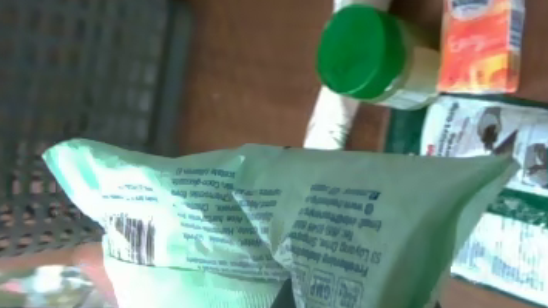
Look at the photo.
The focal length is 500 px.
With respect to the camera, is the small jar moved farther or closer when it's brought to the pale green printed pouch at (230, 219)?
closer
is the small jar more than 20 centimeters across
no
In the photo, is the small jar right or left of the pale green printed pouch?
right
